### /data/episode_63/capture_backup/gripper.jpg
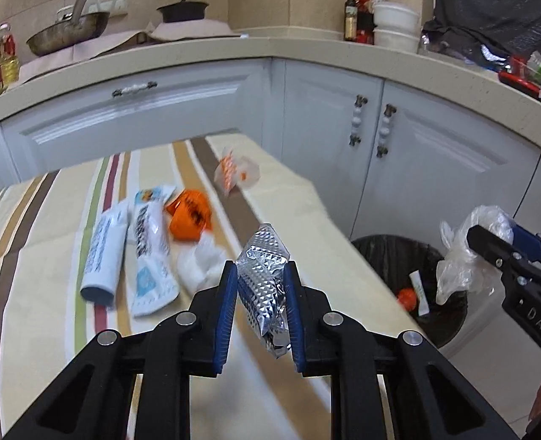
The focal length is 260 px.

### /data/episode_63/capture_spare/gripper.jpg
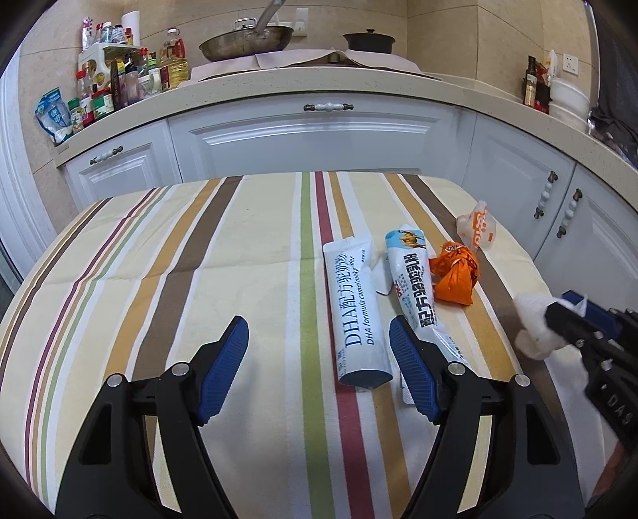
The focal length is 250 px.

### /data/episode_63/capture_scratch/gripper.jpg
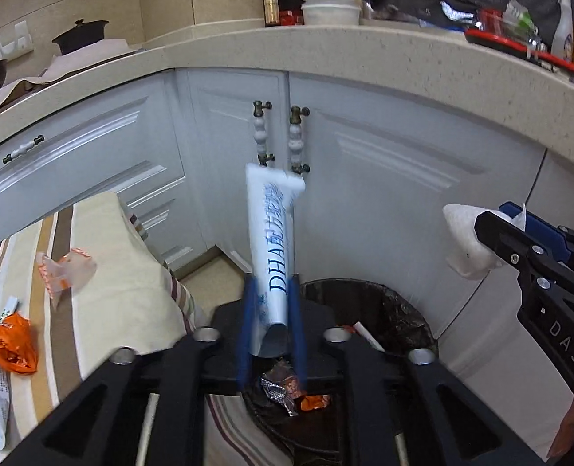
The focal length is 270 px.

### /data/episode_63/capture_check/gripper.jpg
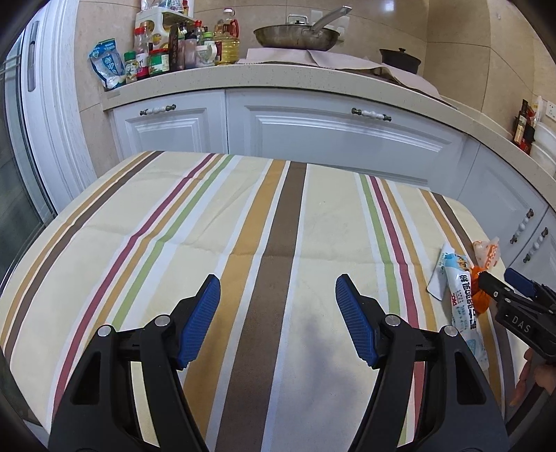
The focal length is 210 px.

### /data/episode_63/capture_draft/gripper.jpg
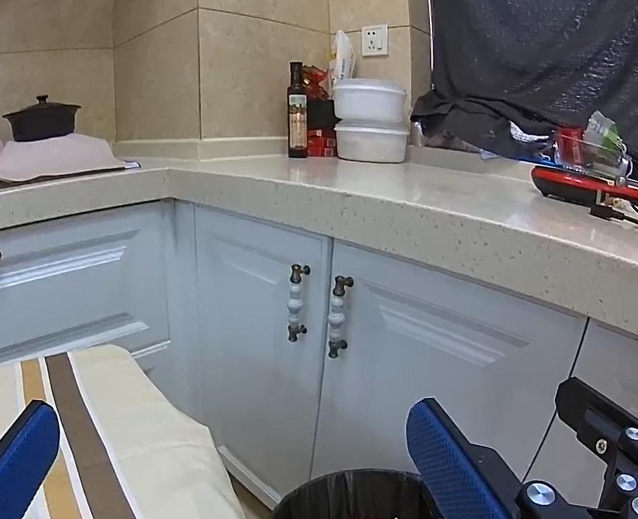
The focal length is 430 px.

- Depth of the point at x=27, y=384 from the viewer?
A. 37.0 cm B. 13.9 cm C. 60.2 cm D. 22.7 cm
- A
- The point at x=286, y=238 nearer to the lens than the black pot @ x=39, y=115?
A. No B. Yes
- B
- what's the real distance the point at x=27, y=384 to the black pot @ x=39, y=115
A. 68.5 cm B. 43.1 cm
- A
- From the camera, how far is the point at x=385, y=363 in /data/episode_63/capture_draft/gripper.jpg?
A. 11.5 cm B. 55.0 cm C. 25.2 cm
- B
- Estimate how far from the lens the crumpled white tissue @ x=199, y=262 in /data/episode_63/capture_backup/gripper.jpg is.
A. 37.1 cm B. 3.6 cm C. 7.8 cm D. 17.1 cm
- D
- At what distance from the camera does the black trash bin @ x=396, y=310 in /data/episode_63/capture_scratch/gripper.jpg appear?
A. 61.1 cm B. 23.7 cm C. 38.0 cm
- C
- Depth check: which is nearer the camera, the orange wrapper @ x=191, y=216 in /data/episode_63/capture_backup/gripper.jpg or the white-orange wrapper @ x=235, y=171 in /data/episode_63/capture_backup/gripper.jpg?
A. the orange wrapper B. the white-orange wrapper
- A
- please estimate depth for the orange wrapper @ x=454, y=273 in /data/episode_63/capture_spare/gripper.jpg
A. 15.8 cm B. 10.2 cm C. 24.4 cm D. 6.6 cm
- A
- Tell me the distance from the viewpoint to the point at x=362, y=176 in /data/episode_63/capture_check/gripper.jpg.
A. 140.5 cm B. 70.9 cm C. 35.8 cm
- C
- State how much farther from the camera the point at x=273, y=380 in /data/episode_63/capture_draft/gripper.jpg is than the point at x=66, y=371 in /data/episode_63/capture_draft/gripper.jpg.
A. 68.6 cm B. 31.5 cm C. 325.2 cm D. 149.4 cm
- B
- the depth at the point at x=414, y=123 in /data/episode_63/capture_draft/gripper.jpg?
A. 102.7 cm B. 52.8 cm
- A
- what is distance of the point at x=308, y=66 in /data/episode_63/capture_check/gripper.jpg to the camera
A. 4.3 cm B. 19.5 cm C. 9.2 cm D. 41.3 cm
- D
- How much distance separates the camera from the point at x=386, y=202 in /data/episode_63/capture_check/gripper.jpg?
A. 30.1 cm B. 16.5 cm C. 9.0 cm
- A
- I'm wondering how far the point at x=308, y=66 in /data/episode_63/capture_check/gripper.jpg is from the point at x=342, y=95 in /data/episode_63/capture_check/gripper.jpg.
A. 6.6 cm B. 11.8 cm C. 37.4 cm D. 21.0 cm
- B
